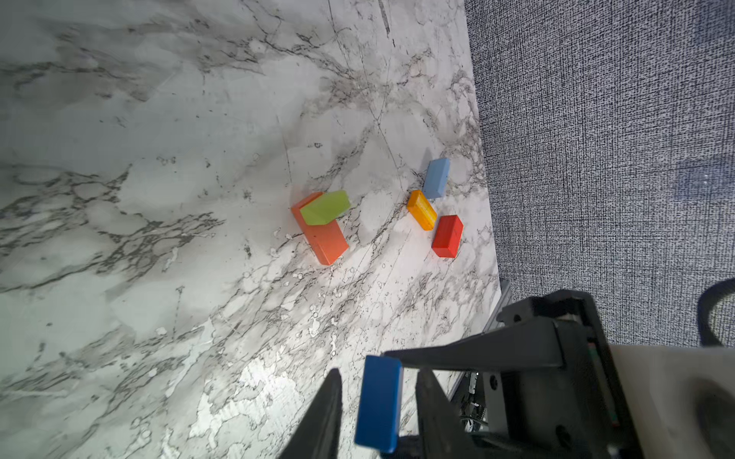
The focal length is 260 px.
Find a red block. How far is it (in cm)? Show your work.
Pixel: (448, 236)
Edge pixels: (443, 257), (452, 215)
Size in pixels = √((452 - 443)² + (257 - 215)²) = 43 px
Physical size ≈ 6.6 cm
Distance from the camera = focal length · physical size / size in pixels = 260 · 6.6 / 43 = 39.9 cm
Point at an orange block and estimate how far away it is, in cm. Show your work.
Pixel: (325, 236)
Edge pixels: (306, 237), (336, 221)
Size in pixels = √((336 - 306)² + (237 - 221)²) = 34 px
Physical size ≈ 3.2 cm
Distance from the camera = focal length · physical size / size in pixels = 260 · 3.2 / 34 = 24.5 cm
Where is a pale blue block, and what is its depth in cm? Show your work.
Pixel: (435, 184)
Edge pixels: (431, 198), (440, 158)
Size in pixels = √((440 - 431)² + (198 - 158)²) = 41 px
Physical size ≈ 6.3 cm
Distance from the camera = focal length · physical size / size in pixels = 260 · 6.3 / 41 = 40.0 cm
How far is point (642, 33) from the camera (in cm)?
42.7
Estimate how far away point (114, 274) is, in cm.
14.9
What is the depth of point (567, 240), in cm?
60.5
